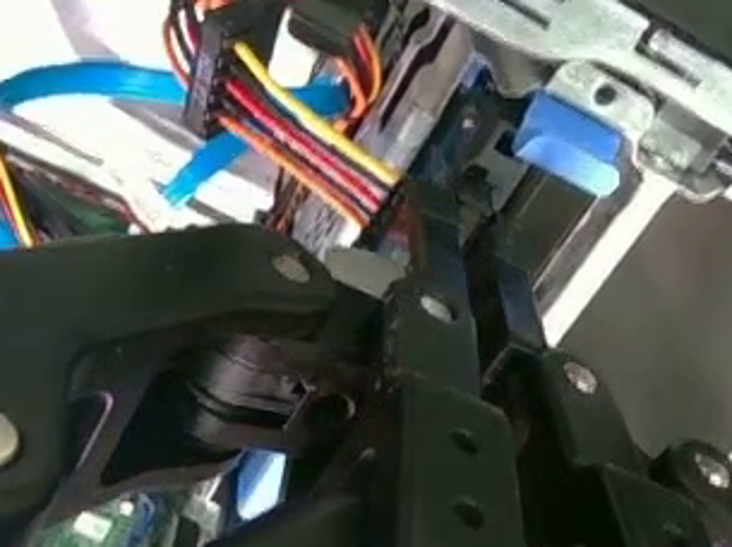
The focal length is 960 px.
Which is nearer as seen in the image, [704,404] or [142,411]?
[142,411]

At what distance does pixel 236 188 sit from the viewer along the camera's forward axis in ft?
1.059

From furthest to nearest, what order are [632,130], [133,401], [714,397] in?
[714,397]
[632,130]
[133,401]

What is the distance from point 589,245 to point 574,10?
4.7 cm

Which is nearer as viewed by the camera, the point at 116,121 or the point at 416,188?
the point at 416,188

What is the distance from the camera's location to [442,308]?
0.398 feet

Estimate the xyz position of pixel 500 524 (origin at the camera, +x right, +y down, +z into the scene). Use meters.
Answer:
(0.011, 0.021, 0.080)

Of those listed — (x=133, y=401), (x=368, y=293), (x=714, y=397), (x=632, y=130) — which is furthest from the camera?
(x=714, y=397)

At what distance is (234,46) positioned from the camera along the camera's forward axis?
0.505 feet

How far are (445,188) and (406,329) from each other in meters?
0.047

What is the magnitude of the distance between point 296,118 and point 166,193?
0.336ft

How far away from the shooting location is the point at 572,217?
16.2 centimetres

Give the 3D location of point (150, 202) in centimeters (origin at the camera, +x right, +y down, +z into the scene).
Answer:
(-5.7, -1.9, 25.5)

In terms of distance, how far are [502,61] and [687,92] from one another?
0.030 metres

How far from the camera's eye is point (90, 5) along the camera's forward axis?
11.74 inches

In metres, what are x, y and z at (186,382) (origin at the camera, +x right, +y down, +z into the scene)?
(-0.020, 0.012, 0.108)

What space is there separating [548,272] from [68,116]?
8.00 inches

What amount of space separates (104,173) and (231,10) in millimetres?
181

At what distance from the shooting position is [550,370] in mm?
123

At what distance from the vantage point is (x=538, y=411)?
4.61 inches

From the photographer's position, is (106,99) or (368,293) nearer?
(368,293)

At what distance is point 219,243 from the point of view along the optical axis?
0.357 feet

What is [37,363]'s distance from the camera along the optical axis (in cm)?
7.9
